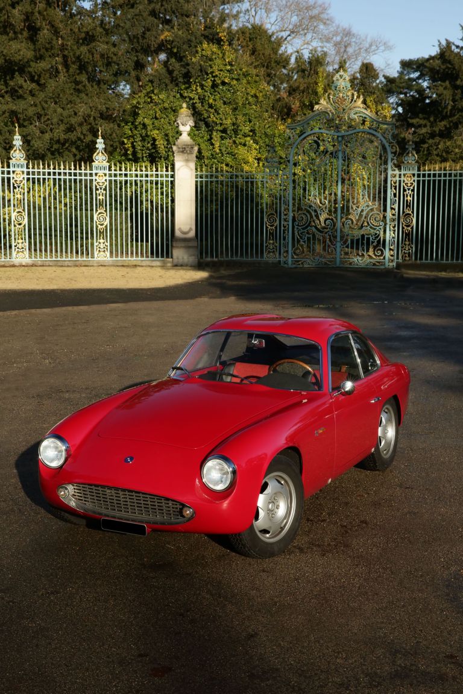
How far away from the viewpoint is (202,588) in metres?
4.51

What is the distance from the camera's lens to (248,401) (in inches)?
214

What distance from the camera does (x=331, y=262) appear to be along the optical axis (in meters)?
26.1

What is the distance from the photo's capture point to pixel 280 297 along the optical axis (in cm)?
1902

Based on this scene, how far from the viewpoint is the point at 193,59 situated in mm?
36969

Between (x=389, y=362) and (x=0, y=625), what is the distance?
4.05 meters

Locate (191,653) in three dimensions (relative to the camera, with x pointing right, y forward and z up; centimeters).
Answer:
(-18, 378, -140)

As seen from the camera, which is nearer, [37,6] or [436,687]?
[436,687]

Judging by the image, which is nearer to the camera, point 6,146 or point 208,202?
point 208,202

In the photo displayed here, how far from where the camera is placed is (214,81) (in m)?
34.8

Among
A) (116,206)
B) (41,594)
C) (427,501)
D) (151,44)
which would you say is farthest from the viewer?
(151,44)

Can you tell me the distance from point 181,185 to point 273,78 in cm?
2097

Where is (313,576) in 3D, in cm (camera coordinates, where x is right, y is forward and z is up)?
(46, 464, -129)

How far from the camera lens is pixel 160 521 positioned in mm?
4656

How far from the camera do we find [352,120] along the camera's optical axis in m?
26.1

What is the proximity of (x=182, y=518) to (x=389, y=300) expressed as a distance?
1444 centimetres

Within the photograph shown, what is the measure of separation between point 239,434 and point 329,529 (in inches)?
40.5

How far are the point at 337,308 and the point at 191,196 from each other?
10.1m

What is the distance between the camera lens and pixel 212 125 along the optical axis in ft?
112

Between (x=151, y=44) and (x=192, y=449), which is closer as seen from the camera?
(x=192, y=449)

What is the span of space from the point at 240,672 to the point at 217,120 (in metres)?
32.2

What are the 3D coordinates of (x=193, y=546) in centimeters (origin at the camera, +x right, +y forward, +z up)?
(-23, 512, -124)

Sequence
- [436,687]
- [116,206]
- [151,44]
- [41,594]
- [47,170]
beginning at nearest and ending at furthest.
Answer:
[436,687] → [41,594] → [47,170] → [116,206] → [151,44]
